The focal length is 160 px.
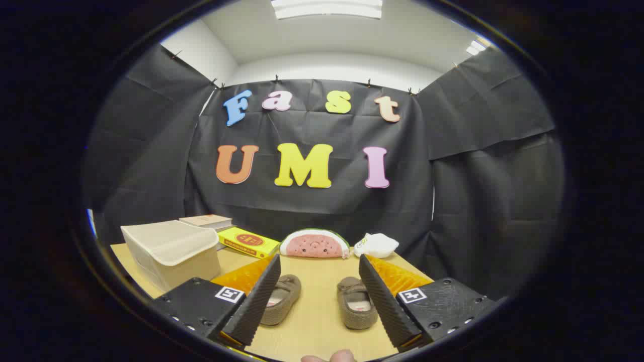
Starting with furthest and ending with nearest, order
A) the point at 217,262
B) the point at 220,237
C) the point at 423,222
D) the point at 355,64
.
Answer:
1. the point at 355,64
2. the point at 423,222
3. the point at 220,237
4. the point at 217,262

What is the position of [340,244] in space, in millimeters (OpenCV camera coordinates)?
(58, 300, 648)

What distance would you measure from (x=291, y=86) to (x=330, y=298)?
1496 mm

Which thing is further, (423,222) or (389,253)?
(423,222)

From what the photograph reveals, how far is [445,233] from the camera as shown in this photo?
79.6 cm

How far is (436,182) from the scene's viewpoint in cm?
96.1

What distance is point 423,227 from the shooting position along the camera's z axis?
0.94m

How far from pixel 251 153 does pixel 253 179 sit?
0.21m

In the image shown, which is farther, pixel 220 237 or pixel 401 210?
pixel 401 210

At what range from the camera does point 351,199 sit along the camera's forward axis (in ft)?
3.26

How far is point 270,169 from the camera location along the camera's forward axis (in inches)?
39.73

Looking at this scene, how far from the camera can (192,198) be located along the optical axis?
0.94 m

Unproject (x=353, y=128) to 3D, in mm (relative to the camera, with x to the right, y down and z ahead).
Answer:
(188, -434, 1058)

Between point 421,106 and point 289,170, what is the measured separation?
1.21m

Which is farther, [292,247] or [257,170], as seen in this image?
[257,170]

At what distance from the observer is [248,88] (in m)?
1.07

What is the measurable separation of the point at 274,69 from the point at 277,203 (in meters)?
1.47

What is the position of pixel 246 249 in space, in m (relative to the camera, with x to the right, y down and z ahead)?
(-0.332, 0.316, 0.560)

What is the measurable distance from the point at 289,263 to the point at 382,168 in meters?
0.84

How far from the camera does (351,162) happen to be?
1.03 meters

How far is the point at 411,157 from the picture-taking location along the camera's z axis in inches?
40.06

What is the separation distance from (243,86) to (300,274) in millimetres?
1647

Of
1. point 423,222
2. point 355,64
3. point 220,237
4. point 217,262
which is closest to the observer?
point 217,262
